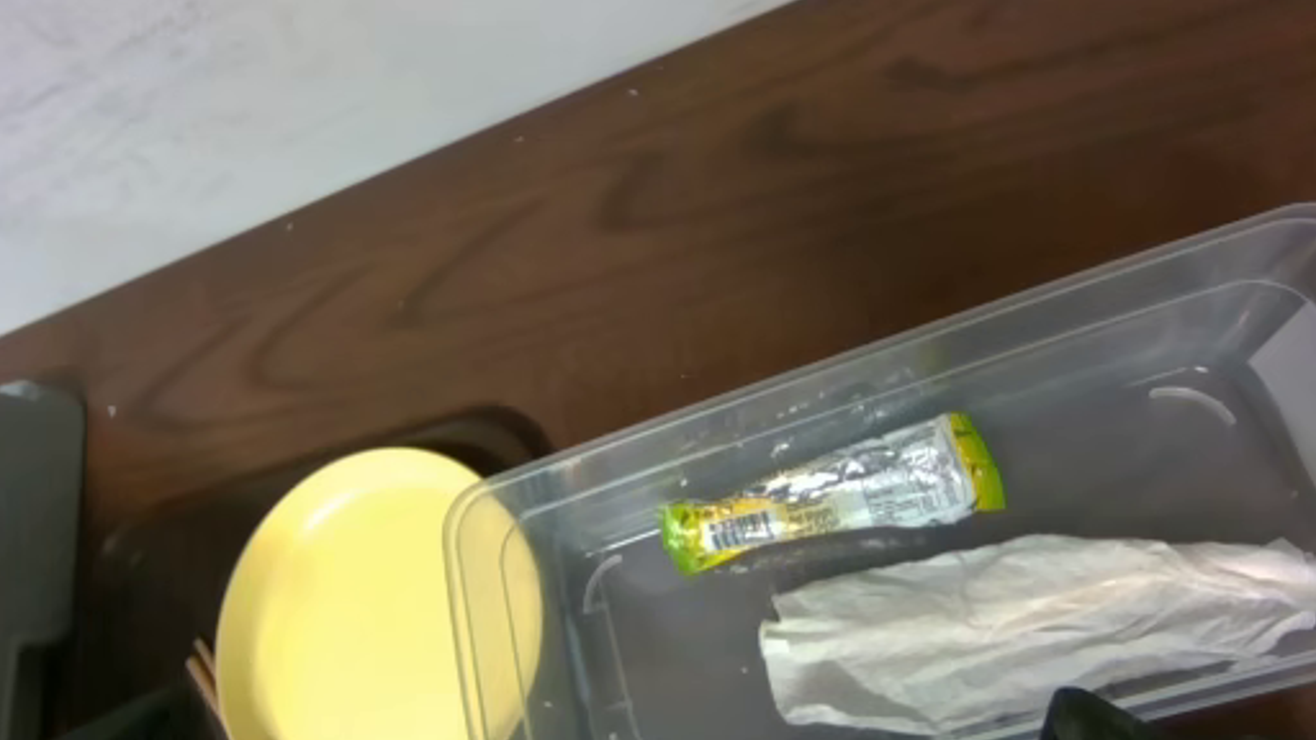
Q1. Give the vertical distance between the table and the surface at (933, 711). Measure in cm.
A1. about 2.1 cm

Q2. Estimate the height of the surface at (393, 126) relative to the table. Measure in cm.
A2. about 2.9 cm

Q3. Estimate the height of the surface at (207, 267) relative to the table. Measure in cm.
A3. about 0.0 cm

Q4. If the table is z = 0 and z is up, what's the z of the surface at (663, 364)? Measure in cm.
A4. about 0.0 cm

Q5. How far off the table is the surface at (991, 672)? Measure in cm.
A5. about 2.4 cm

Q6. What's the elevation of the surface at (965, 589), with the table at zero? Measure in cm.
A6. about 2.6 cm

